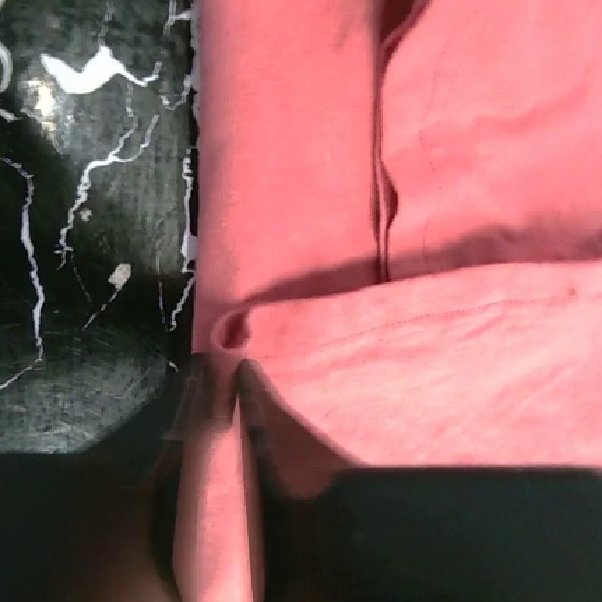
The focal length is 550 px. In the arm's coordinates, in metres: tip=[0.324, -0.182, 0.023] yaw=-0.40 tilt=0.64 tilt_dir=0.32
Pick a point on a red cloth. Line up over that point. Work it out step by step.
Red cloth: at (436, 225)
Going straight down, the gripper lands at: (221, 374)
Offset right in the image ≈ 0.077 m
Offset up in the image ≈ 0.031 m
Image right, in the arm's axes = (cos(yaw), sin(yaw)) = (cos(-0.40), sin(-0.40)) = (0.921, -0.389)
Image up, in the arm's axes = (-sin(yaw), cos(yaw)) = (0.389, 0.921)
Move = offset right × image right + offset up × image up = 0.077 × (0.921, -0.389) + 0.031 × (0.389, 0.921) = (0.083, -0.001) m
Goal = tip + move = (0.324, -0.182) + (0.083, -0.001) = (0.407, -0.183) m
Length of the move = √(0.083² + (-0.001)²) = 0.083 m
Already lined up (within 0.02 m)? 0.083 ≥ 0.02, so no
